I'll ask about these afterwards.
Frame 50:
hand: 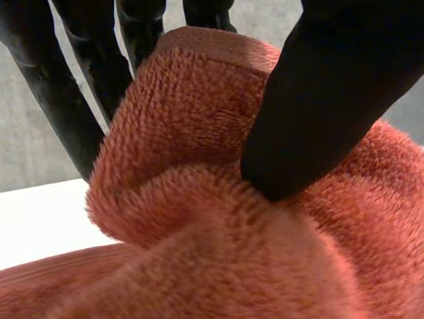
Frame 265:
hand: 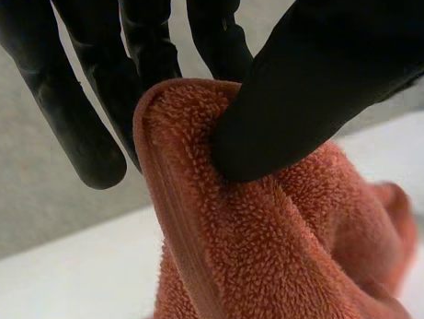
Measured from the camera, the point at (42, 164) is 70.6 centimeters away.
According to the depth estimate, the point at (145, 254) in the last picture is 58.8 centimeters from the camera.
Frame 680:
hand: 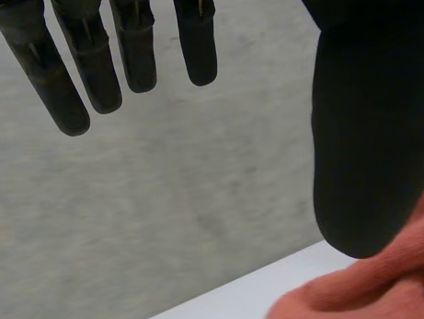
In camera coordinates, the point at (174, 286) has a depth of 56.8 centimeters.
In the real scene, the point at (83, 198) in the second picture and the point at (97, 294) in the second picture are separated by 28.3 centimeters, point to point.
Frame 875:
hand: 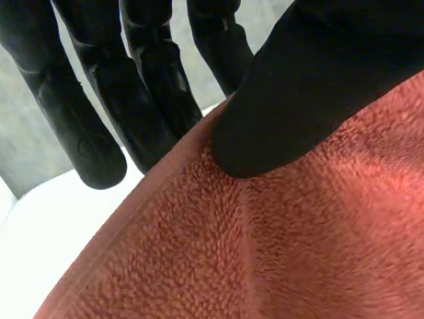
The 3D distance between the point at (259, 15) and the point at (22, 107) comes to 45.0 centimeters.
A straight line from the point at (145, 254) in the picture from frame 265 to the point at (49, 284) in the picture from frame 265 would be 16.6 centimeters long.
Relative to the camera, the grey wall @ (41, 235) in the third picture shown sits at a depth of 51.2 centimeters.
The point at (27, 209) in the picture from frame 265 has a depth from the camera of 71.2 centimeters.
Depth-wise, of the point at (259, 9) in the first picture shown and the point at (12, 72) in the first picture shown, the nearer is the point at (12, 72) in the first picture shown.
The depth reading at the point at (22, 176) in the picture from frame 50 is 56.9 centimeters.
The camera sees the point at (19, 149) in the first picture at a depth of 56.2 centimeters.
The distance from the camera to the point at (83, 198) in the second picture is 74.4 centimeters.
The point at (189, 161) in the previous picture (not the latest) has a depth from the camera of 61.0 centimeters.
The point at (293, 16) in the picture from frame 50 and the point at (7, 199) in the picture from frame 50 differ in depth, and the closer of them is the point at (7, 199) in the picture from frame 50.
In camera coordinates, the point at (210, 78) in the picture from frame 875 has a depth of 68.4 centimeters.
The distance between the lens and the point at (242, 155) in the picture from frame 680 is 64.7 centimeters.
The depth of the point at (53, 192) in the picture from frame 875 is 60.7 centimeters.
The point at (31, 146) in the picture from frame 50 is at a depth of 57.0 centimeters.
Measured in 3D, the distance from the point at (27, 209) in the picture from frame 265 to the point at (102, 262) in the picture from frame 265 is 23.1 centimeters.
